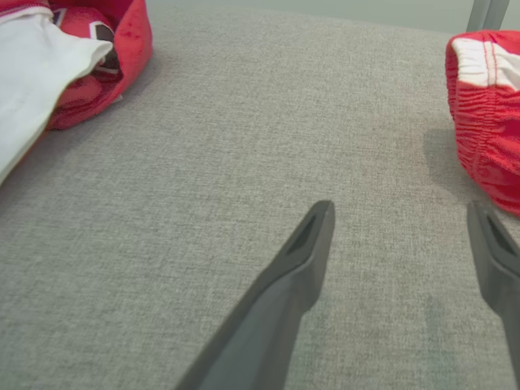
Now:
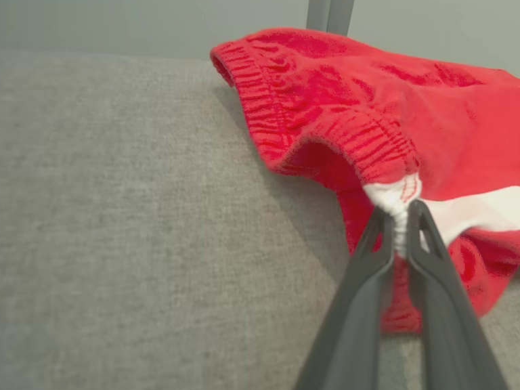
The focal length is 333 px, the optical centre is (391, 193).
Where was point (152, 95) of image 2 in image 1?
[399, 34]
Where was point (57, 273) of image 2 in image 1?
[381, 79]
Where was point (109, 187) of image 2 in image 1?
[392, 59]
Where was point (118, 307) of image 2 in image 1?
[404, 91]
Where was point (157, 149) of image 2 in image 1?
[408, 51]
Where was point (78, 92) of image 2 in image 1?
[367, 30]
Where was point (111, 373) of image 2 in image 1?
[405, 105]
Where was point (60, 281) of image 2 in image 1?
[382, 81]
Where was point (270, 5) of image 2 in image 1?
[443, 8]
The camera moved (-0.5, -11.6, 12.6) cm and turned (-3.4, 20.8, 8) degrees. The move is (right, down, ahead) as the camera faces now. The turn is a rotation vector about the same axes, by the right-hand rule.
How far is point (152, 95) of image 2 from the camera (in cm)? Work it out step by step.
Same point in image 1: (399, 34)
Lens distortion: too large to triangulate
Estimated depth ~ 16.8 cm
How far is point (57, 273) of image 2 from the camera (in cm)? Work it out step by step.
Same point in image 1: (381, 79)
Lens distortion: too large to triangulate
Estimated depth ~ 9.6 cm
